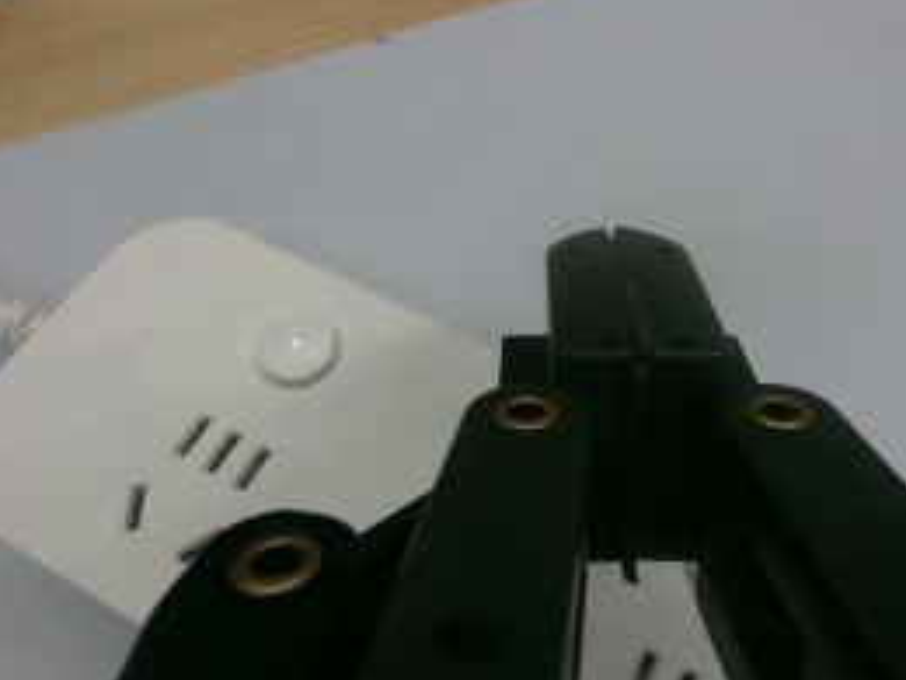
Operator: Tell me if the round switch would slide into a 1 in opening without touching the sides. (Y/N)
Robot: Y.
